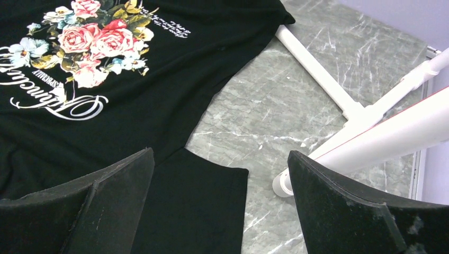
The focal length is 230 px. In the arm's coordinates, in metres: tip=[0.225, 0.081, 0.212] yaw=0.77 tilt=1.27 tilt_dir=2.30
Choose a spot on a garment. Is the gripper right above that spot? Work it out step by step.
Garment: pixel (117, 67)
Where the gripper would land: (209, 192)
Offset right in the picture ≈ -0.164 m
Offset up in the picture ≈ 0.206 m
Picture right, in the arm's axes = (cos(yaw), sin(yaw)) = (cos(0.77), sin(0.77)) = (0.718, 0.696)
Picture up, in the arm's axes = (-sin(yaw), cos(yaw)) = (-0.696, 0.718)
Move = offset right × picture right + offset up × picture up = -0.164 × (0.718, 0.696) + 0.206 × (-0.696, 0.718) = (-0.261, 0.034) m
Target = tip + move = (0.225, 0.081) + (-0.261, 0.034) = (-0.036, 0.115) m
Distance to move = √((-0.261)² + 0.034²) = 0.263 m
Lined up (within 0.02 m)? 0.263 ≥ 0.02, so no
